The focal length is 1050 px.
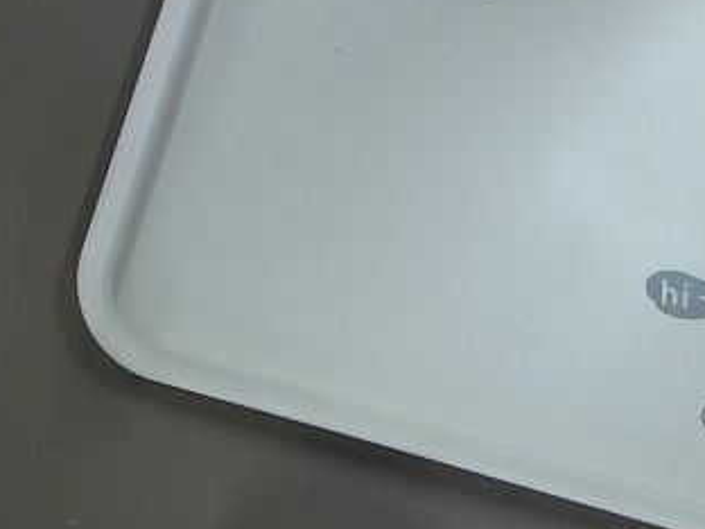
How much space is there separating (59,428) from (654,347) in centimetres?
20.4

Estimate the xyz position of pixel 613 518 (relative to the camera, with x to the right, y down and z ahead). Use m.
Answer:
(0.087, 0.085, 0.360)

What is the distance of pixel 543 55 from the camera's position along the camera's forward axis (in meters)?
0.388

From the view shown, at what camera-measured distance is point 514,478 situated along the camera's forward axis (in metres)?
0.352

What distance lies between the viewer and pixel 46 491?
333 millimetres

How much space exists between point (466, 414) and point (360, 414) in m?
0.036

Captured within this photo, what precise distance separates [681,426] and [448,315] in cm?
8.8

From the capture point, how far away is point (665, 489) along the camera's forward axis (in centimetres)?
36.4

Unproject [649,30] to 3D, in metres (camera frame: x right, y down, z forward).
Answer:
(0.108, -0.086, 0.395)

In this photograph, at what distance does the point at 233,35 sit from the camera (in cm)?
37.1

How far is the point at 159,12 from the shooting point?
36.9 cm

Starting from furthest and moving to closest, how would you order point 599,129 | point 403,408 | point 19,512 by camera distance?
point 599,129 > point 403,408 > point 19,512

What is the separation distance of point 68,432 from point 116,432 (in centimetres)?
1.5

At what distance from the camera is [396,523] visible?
0.349 meters

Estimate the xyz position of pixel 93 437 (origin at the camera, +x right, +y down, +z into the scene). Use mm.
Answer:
(-85, 57, 338)

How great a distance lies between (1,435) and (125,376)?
0.044m

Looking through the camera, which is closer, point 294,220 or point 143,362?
point 143,362

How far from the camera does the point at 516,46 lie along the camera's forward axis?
1.268 feet

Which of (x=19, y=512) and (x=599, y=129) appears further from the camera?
(x=599, y=129)

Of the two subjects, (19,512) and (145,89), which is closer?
(19,512)

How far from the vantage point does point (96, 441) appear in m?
0.338

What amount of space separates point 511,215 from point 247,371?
0.108 metres

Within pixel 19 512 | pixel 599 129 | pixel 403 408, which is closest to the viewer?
pixel 19 512
